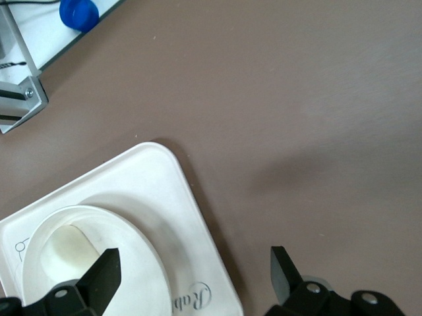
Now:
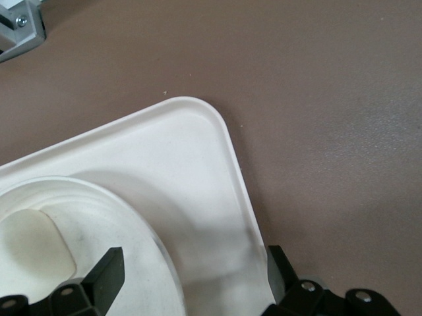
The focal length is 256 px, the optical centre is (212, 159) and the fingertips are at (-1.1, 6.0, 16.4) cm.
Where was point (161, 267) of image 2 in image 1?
[152, 253]
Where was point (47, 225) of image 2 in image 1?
[78, 234]
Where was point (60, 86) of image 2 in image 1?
[65, 137]
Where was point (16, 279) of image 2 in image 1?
[66, 271]
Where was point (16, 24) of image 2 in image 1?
[26, 95]
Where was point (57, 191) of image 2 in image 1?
[78, 212]
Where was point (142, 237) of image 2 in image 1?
[137, 235]
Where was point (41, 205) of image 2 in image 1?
[71, 221]
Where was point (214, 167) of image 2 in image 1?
[175, 186]
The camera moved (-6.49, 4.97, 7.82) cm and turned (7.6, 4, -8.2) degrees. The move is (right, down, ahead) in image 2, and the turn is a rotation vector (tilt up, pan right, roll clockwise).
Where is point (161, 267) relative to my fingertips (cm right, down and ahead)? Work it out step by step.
Same point in image 1: (152, 253)
Lens distortion: small
With the camera's turn undone = (152, 253) rotated by (-7.6, -4, 8.2) degrees = (112, 284)
Disparity in x = 112 − 161 = -49 px
Pixels from centre = 112 − 212 = -100 px
Depth = (focal length × move right − pixels from centre × move ahead) / disparity = (256 × (-6.49) − (-100) × 7.82) / (-49) = (-1661.44 − (-782)) / (-49) = -879.44 / (-49) = 17.9 cm
Right of the camera ≈ -3.6 cm
Down from the camera ≈ 7.7 cm
From the fingertips = (right, down, depth) − fingertips = (-3.6, 7.7, 17.9) − (-1.1, 6.0, 16.4) = (-2.5, 1.7, 1.5) cm
Between the fingers? no
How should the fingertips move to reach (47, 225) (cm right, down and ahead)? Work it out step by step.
Same point in image 1: (78, 234)
Lens distortion: small
With the camera's turn undone = (78, 234) rotated by (-7.6, -4, 8.2) degrees = (35, 253)
Disparity in y = 253 − 225 = 28 px
Pixels from centre = 253 − 159 = 94 px
Depth = (focal length × move down − pixels from centre × move ahead) / disparity = (256 × 4.97 − 94 × 7.82) / 28 = (1272.32 − 735.08) / 28 = 537.24 / 28 = 19.2 cm
Right of the camera ≈ -12.6 cm
Down from the camera ≈ 5.0 cm
From the fingertips = (right, down, depth) − fingertips = (-12.6, 5.0, 19.2) − (-1.1, 6.0, 16.4) = (-11.5, -1.0, 2.8) cm
Between the fingers? no
